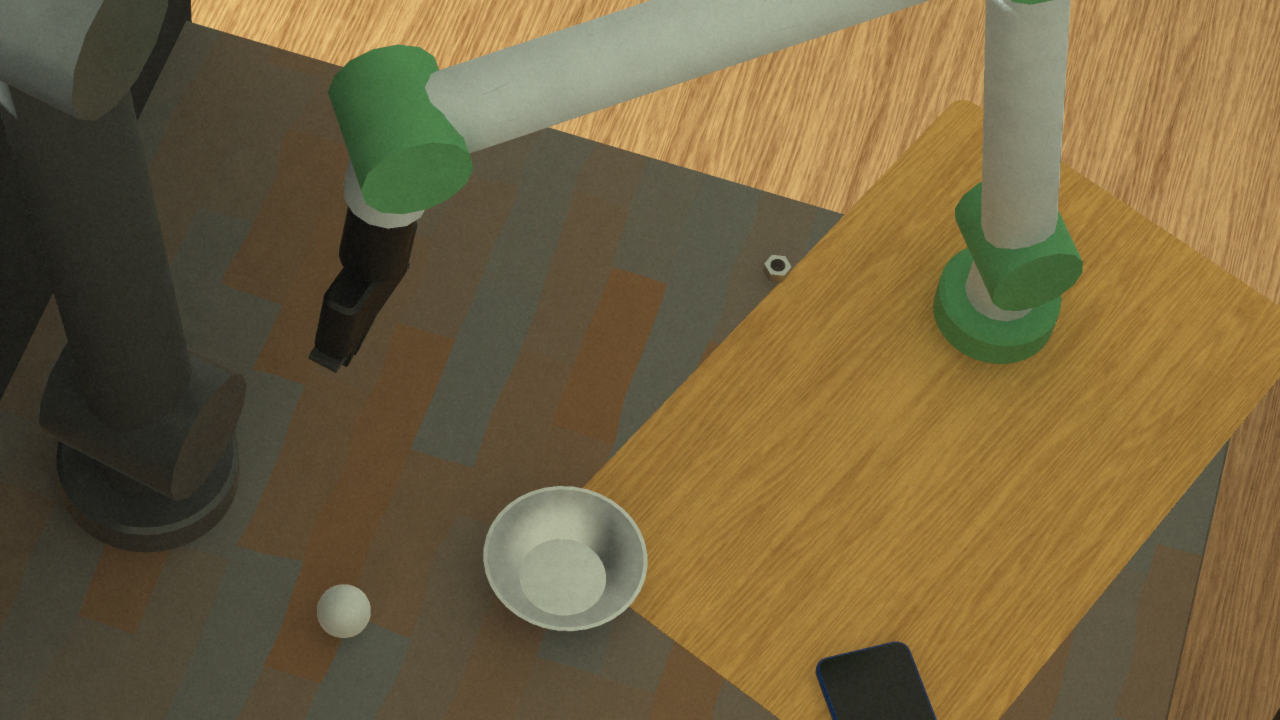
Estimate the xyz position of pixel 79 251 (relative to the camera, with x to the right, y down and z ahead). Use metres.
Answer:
(-0.358, -0.069, 1.979)

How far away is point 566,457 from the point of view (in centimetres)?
240.9

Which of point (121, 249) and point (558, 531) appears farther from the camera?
point (558, 531)

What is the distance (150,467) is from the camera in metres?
2.235

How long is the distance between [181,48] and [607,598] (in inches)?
24.40

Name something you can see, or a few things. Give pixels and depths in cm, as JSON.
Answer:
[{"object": "nut", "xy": [777, 262], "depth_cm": 251.9}]

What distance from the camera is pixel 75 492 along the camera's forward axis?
231.4 cm

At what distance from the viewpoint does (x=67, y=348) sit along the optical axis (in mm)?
2239

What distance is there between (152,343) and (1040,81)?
64.6 centimetres

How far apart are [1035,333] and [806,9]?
1.727 ft

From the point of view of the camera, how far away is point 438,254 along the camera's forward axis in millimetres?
2500

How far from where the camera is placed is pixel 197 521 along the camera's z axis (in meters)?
2.316

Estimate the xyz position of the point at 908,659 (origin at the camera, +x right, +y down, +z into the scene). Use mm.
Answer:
(202, 225, 2332)

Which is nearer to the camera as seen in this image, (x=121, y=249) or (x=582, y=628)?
(x=121, y=249)

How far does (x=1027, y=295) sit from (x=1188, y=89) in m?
1.265

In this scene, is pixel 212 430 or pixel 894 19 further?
pixel 894 19

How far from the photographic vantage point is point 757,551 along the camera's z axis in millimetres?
2379

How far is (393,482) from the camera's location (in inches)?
93.84
